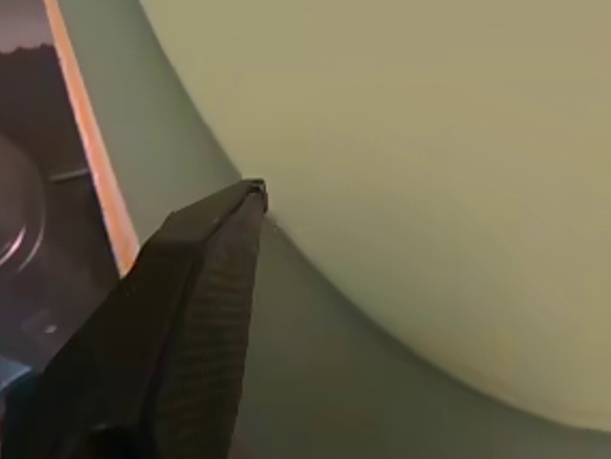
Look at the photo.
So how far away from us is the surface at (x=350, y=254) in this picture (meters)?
0.160
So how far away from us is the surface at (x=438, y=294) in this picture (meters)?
0.155
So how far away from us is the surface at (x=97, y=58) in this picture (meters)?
0.194
